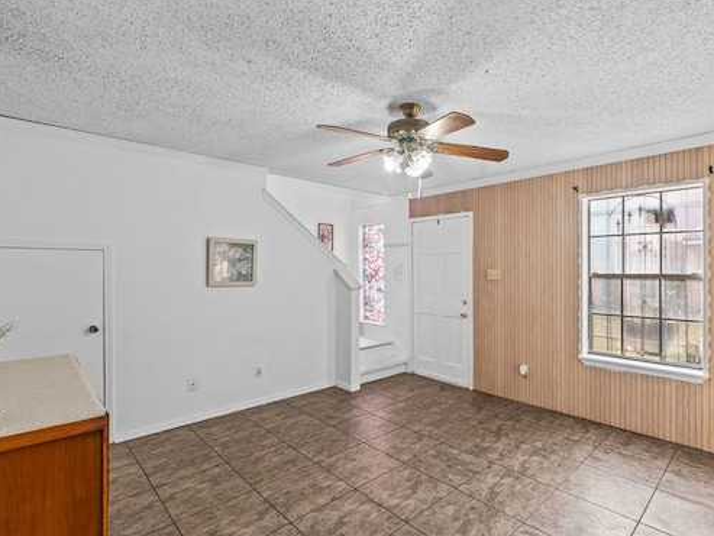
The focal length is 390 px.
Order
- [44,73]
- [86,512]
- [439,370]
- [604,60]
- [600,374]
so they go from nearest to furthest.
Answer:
[86,512], [604,60], [44,73], [600,374], [439,370]

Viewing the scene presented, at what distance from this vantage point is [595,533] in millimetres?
2090

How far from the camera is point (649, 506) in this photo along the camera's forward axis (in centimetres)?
230

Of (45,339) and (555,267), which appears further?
(555,267)

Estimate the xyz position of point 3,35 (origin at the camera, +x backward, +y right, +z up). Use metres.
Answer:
(-2.00, -1.66, 1.11)

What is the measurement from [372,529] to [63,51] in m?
3.05

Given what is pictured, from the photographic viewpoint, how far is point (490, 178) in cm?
442

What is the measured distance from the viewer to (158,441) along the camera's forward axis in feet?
11.6

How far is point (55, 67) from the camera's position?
231 centimetres

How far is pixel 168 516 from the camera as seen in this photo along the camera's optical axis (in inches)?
96.7

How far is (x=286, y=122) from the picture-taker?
2990mm

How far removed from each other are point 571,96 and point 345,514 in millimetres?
2938

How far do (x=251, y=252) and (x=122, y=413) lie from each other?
5.96 ft

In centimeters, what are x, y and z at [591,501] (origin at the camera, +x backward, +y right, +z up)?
(-237, 151, -150)

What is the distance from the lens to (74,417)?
1.43 m

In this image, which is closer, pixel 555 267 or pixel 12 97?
pixel 12 97

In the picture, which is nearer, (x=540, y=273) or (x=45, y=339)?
(x=45, y=339)

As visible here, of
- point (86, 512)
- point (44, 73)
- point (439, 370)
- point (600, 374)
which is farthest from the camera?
point (439, 370)

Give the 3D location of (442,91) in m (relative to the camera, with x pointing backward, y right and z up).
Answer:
(-2.32, 0.53, 1.07)

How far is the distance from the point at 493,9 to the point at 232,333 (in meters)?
3.62

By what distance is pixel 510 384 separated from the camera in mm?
4262

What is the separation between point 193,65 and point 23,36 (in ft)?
2.39

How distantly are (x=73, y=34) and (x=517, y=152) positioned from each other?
323cm
